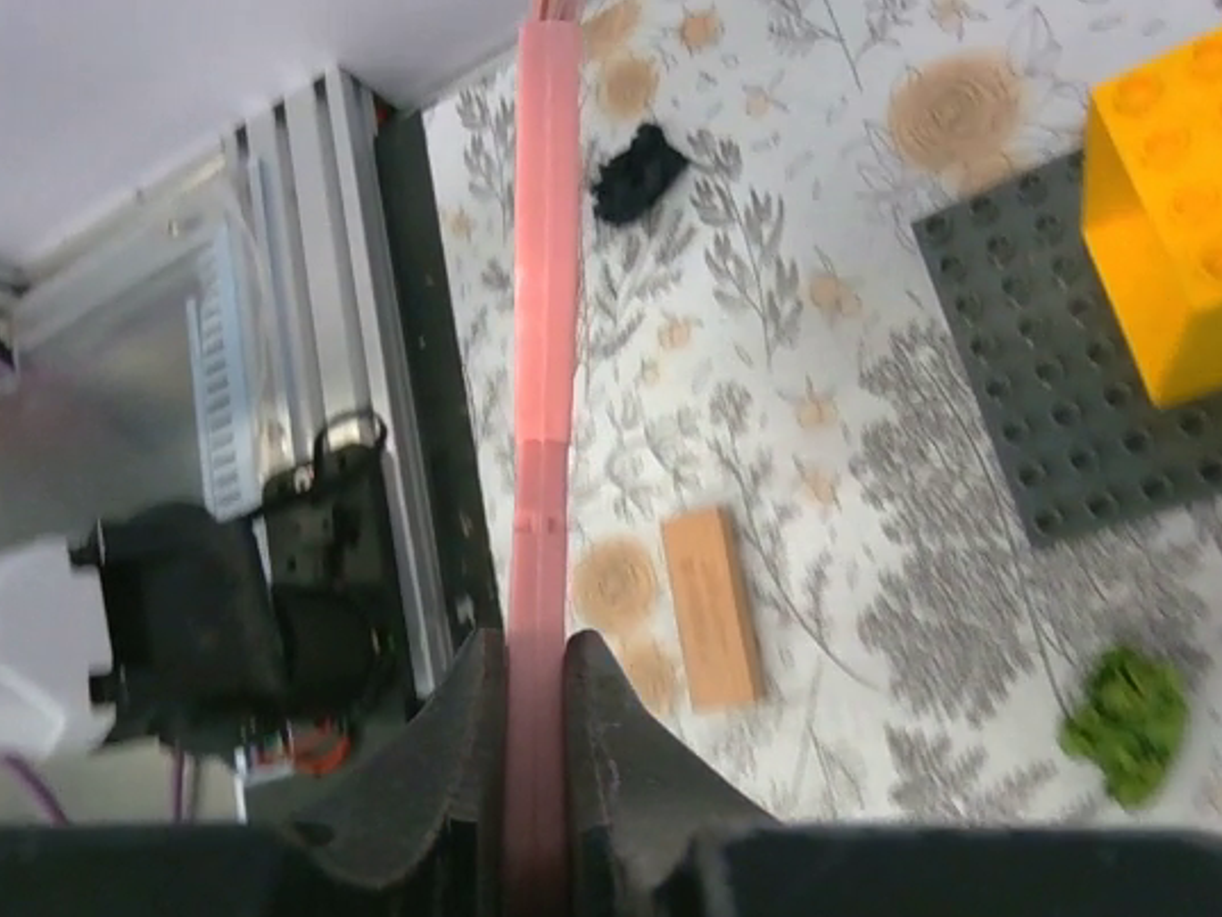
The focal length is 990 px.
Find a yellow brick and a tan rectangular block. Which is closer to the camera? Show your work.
Yellow brick: pixel (1218, 212), depth ≈ 22.5 cm
Tan rectangular block: pixel (711, 606), depth ≈ 37.2 cm
Comparison: 22.5 < 37.2
Answer: yellow brick
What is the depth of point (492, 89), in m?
0.475
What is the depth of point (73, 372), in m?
0.610
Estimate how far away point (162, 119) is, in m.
0.547
